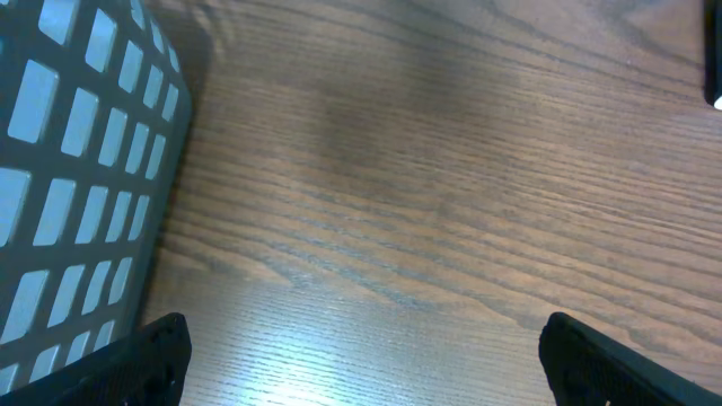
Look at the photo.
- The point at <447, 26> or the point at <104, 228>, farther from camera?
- The point at <447, 26>
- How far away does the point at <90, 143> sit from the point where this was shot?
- 15.1 cm
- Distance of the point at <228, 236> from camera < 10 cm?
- Nope
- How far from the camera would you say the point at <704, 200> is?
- 26.6 cm
